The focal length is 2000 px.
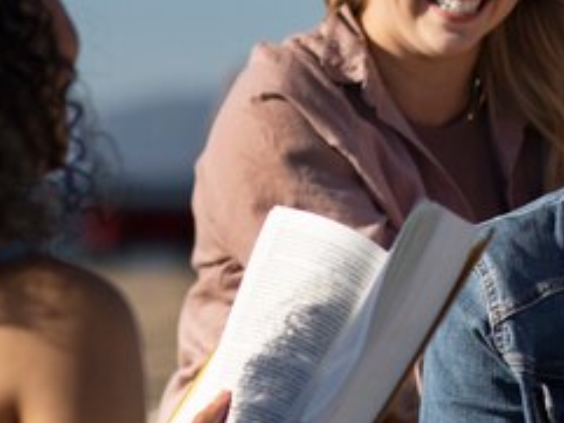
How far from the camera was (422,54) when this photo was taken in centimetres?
359

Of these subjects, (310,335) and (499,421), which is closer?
(310,335)

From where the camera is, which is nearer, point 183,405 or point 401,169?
point 183,405

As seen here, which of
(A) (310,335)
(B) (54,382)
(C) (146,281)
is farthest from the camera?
(C) (146,281)

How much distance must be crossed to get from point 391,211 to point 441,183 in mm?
130

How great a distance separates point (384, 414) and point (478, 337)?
674mm

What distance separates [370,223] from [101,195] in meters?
1.34

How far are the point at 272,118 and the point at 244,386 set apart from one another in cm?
120

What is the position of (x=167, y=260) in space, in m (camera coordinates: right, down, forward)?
(-1.61, 0.69, 28.10)

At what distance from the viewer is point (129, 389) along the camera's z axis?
5.97 ft

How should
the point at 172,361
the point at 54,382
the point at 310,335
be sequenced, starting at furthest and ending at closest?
1. the point at 172,361
2. the point at 310,335
3. the point at 54,382

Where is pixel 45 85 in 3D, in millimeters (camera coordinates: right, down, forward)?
(-230, -123, 1956)

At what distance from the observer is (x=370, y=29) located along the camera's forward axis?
364 centimetres

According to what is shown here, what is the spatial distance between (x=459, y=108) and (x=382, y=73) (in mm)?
166

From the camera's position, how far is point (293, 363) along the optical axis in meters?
2.33

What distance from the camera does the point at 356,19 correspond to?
372 cm

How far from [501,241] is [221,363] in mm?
584

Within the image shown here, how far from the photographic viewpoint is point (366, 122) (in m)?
3.52

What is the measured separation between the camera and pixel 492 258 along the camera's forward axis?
9.17ft

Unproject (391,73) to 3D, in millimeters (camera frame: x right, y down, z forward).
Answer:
(200, -251, 3624)

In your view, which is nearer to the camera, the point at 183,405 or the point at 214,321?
the point at 183,405

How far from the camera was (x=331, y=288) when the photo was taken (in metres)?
2.32

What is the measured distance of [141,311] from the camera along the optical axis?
17587mm
